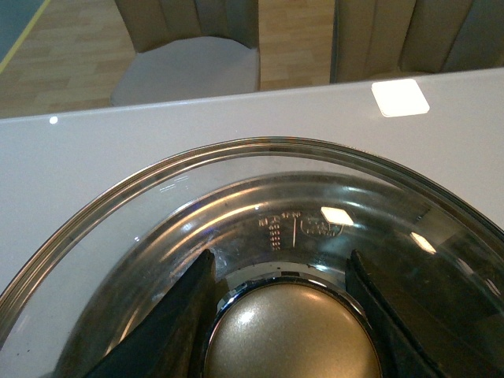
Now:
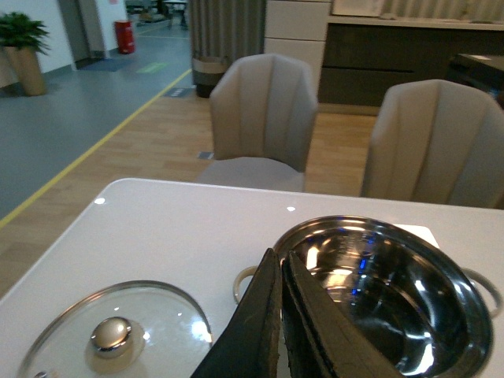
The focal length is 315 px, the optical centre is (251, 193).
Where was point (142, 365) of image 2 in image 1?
out of view
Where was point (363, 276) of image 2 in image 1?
hidden
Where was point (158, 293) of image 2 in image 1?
out of view
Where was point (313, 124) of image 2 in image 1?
out of view
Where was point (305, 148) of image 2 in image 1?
[252, 12]
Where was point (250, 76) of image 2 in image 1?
out of view
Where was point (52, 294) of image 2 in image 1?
out of view
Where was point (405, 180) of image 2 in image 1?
[392, 35]
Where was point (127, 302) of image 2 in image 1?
out of view
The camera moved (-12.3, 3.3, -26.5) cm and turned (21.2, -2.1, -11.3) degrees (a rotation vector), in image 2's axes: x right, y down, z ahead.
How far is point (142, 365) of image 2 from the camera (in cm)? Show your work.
Same point in image 1: out of view, so can't triangulate
Depth by eye ~ 40.3 cm
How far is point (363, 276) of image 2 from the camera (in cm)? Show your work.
Same point in image 1: hidden, so can't triangulate
Depth by eye ~ 43.7 cm
